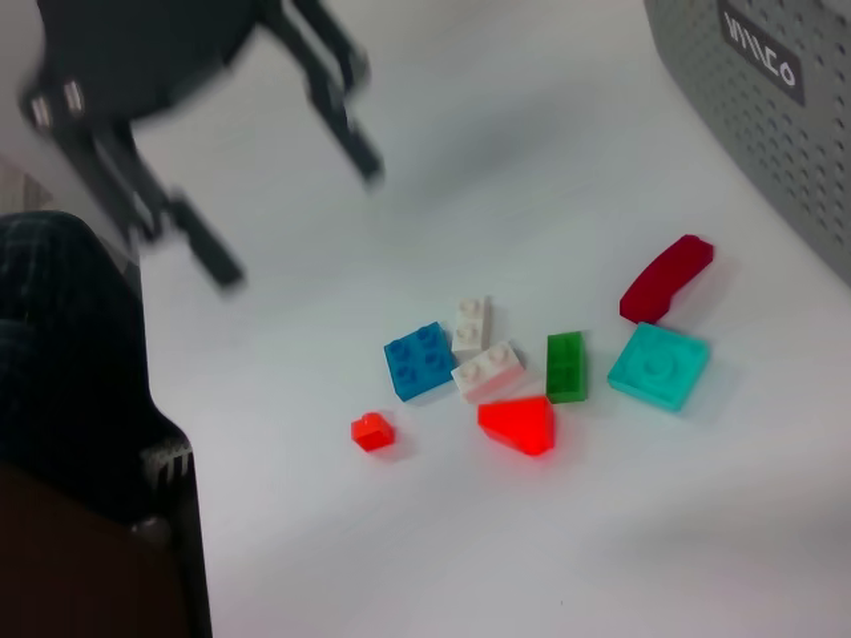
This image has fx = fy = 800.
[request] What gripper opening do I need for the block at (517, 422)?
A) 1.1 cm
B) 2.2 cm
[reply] B
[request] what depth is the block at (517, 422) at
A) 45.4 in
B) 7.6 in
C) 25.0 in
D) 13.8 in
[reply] D
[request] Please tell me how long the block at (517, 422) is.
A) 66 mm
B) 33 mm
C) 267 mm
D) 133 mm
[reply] B
